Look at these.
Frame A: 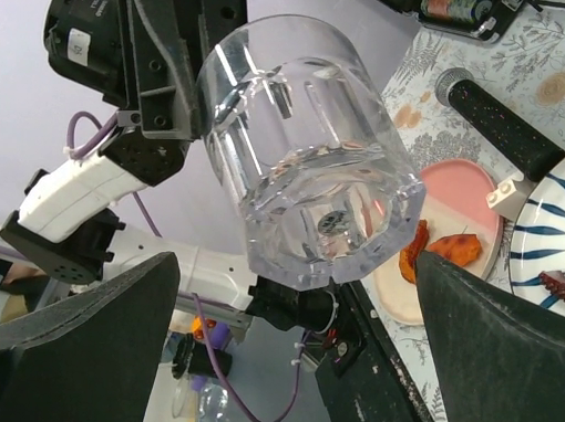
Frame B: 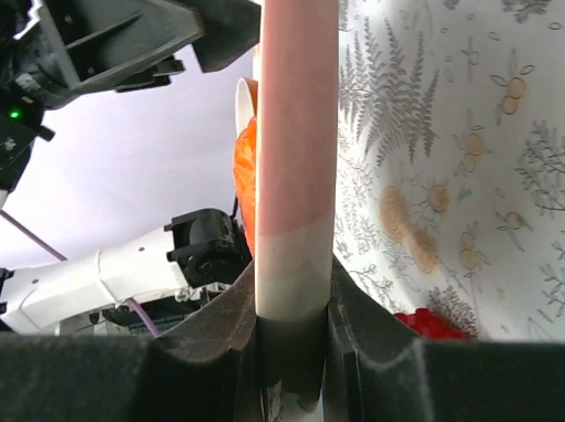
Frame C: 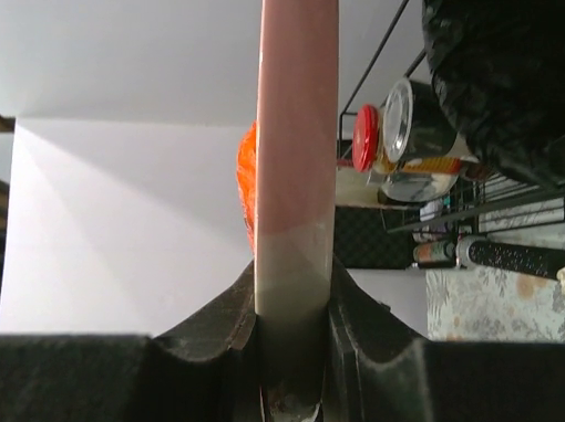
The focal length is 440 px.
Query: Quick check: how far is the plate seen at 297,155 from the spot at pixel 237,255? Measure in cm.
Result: approx. 90.3 cm
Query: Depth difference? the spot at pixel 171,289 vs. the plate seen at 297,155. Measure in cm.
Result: approx. 87.0 cm
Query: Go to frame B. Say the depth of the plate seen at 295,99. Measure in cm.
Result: approx. 8.5 cm
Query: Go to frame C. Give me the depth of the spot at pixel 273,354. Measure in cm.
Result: approx. 9.6 cm
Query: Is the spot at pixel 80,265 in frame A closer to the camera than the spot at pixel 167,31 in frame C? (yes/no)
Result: yes
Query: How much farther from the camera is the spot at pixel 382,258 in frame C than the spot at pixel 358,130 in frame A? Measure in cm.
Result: 81.8 cm
